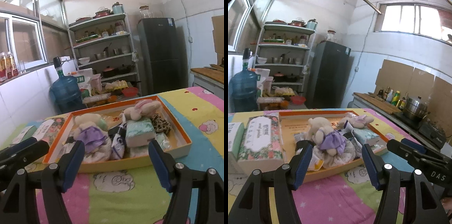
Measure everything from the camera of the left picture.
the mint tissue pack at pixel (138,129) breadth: 1.9 inches
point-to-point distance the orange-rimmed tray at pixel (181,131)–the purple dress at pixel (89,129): 7.4 inches
